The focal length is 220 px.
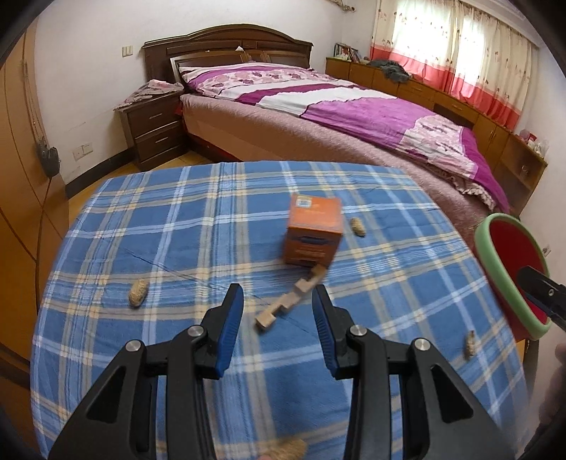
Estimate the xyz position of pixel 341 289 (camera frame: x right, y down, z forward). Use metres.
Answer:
(0.054, 0.049, 0.184)

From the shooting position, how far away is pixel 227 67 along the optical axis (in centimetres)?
138.2

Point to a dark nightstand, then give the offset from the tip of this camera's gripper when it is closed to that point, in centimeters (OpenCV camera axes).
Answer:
(156, 124), offset (-85.7, -79.1, 105.1)

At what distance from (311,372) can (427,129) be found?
1.178m

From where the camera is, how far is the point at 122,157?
1349mm

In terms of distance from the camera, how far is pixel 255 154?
3.318 ft

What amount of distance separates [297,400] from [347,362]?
0.088m

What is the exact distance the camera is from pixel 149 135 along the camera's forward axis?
1188 millimetres

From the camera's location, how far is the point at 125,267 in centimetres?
17.8

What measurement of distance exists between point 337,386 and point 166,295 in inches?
6.18

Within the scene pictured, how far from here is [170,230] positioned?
217 millimetres

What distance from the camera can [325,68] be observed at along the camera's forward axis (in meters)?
2.562

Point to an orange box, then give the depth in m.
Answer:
(313, 230), 0.167 m

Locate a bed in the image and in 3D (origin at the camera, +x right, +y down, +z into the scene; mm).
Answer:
(354, 117), at (290, -460, 734)

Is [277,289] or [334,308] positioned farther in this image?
[277,289]

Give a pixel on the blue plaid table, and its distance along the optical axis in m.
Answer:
(170, 226), 0.221 m

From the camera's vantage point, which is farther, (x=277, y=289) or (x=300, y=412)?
(x=277, y=289)

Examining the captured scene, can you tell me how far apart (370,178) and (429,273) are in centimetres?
18.5

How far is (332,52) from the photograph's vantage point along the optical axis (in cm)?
245.0

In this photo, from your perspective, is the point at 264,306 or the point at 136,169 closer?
the point at 264,306

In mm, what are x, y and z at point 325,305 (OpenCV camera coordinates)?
(21, 34, 96)
